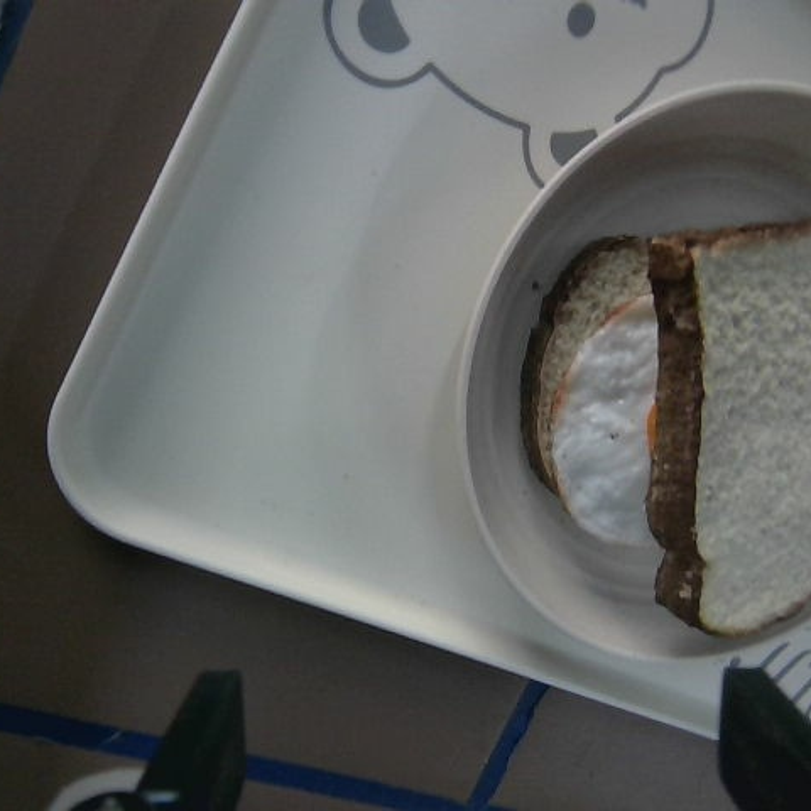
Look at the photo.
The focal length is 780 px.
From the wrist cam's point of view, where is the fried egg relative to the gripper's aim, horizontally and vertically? 0.046 meters right / 0.046 meters up
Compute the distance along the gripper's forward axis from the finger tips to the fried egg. 0.091 meters
